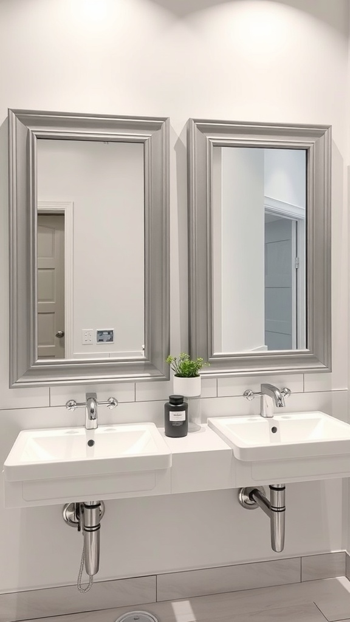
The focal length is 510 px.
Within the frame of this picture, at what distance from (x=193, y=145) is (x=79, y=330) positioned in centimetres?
84

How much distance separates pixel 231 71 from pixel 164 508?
1769mm

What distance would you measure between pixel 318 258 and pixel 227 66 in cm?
86

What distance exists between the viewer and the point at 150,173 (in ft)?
6.44

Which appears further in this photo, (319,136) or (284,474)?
(319,136)

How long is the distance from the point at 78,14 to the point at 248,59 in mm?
685

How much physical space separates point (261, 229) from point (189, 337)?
533 millimetres

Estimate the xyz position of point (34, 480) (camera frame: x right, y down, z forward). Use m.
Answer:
(-0.42, 0.51, 1.53)

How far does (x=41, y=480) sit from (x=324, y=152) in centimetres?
166

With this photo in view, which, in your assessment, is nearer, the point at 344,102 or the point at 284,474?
the point at 284,474

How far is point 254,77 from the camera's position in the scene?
2.06 metres

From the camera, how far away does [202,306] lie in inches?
79.0

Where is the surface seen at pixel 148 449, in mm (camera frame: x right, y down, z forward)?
(-88, 461, 1689)

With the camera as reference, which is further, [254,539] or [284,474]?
[254,539]

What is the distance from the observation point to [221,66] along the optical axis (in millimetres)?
2031

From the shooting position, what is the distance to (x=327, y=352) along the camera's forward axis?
7.00 feet

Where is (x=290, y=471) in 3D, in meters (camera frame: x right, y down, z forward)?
(0.39, 0.54, 1.71)

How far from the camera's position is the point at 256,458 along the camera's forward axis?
5.44 ft

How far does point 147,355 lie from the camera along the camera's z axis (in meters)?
1.98

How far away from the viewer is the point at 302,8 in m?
2.09

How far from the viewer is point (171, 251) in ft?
6.60
